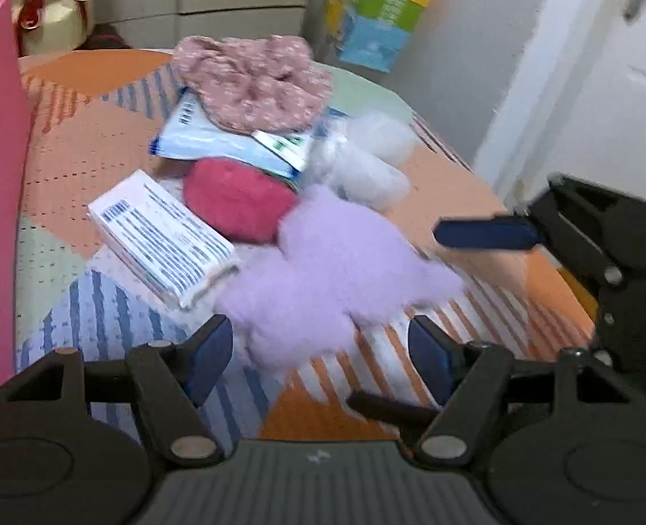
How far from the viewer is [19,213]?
210mm

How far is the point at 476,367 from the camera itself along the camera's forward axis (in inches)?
3.55

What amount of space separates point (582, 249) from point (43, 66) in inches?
18.52

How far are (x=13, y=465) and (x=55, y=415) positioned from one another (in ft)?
0.051

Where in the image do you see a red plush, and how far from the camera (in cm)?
(236, 206), 21.2 cm

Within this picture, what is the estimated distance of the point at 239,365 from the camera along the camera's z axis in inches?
7.50

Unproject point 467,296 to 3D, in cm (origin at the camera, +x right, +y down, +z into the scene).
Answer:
(8.6, 2.1, 24.5)

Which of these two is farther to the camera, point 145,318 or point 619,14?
point 619,14

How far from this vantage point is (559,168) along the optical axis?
739 millimetres

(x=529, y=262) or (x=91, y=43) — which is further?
(x=91, y=43)

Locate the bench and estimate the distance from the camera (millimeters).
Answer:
(81, 145), 257 millimeters

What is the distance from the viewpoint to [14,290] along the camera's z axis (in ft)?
0.595

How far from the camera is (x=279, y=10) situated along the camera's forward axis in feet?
3.104

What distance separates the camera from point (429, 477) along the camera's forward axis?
0.057 meters

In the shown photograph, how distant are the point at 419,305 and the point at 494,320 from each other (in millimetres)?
56

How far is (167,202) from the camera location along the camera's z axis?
8.41 inches

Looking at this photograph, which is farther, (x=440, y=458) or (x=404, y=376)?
(x=404, y=376)

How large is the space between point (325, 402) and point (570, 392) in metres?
0.130

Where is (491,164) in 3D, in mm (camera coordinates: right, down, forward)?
(293, -165, 689)

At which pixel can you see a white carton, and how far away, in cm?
[164,245], 19.6 cm
